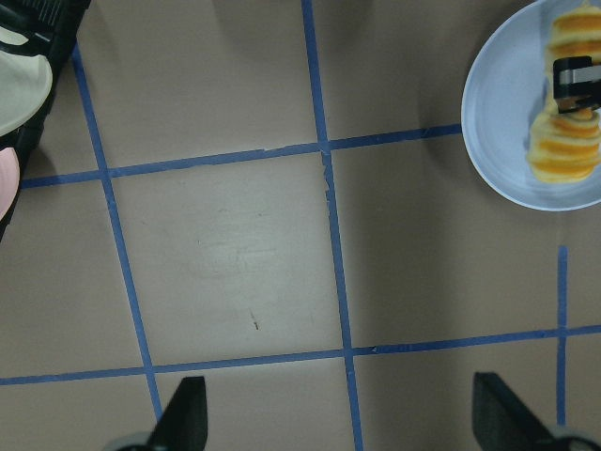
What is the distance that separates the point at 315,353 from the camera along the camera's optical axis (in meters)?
0.512

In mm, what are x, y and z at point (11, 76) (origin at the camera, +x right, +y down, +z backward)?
(-286, -148, -425)

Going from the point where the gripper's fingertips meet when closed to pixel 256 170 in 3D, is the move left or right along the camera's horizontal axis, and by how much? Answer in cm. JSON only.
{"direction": "left", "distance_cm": 6.2}

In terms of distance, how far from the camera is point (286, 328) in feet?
1.661

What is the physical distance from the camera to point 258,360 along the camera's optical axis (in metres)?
0.518

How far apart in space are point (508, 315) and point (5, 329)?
593mm

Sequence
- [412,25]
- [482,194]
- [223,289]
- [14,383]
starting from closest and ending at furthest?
[412,25] → [482,194] → [223,289] → [14,383]

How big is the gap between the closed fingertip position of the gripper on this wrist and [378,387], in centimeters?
39.0

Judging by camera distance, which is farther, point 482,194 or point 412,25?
point 482,194

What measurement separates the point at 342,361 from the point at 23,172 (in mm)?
410

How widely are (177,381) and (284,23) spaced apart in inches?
16.66

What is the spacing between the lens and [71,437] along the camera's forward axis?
558 millimetres

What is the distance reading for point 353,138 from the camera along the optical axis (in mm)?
450

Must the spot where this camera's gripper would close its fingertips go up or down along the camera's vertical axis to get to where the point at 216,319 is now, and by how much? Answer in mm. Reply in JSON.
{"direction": "down", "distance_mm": 51}

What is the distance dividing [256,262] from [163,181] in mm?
134

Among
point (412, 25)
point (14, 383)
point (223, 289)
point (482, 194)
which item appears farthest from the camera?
point (14, 383)

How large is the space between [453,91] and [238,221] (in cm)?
25.9

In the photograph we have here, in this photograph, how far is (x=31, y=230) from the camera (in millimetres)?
492

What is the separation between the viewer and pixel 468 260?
476 millimetres

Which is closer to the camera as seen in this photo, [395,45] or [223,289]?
[395,45]

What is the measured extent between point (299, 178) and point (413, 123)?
0.130 meters

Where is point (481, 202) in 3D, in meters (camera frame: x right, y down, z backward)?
(0.188, -0.026, -0.460)

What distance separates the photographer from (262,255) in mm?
486

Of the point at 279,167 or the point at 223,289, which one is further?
the point at 223,289

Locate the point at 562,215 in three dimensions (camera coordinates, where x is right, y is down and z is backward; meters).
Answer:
(0.274, -0.012, -0.460)

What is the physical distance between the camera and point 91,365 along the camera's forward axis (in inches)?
20.92

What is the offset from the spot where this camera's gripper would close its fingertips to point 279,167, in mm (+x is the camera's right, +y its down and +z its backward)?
(-37, -121, -301)
